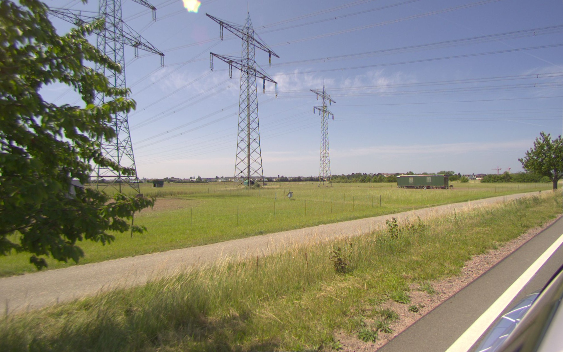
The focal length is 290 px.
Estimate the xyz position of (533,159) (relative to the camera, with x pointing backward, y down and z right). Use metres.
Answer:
(-33.45, -1.49, 29.42)

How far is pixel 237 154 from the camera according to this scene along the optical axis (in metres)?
65.5

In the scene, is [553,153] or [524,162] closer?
[553,153]

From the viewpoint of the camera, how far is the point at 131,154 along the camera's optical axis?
4274 centimetres

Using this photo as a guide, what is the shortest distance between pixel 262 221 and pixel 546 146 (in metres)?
35.5

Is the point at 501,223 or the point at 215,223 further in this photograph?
the point at 215,223

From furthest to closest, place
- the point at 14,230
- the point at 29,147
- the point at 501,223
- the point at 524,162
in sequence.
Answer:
1. the point at 524,162
2. the point at 501,223
3. the point at 29,147
4. the point at 14,230

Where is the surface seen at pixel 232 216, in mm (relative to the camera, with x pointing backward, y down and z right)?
(-18224, 2638, -2826)

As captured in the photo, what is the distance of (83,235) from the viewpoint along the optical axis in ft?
41.9

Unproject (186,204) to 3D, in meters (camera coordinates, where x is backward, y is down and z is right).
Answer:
(-28.46, 3.02, -8.94)

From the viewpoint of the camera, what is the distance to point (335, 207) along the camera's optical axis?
24212 millimetres

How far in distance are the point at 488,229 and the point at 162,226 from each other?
531 inches

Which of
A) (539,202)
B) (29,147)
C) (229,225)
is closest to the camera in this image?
(29,147)

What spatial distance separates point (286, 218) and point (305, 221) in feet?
5.47

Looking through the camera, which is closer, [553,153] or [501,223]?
[501,223]

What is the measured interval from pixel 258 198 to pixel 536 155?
33.5 meters

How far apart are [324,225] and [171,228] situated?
7.70 m

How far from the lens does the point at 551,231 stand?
7.72m

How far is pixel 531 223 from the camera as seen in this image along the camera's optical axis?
8.89 m

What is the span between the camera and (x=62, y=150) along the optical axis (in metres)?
4.00

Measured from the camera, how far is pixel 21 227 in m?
3.15

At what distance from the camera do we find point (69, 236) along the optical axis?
12.7 meters

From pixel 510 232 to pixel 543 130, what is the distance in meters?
35.6
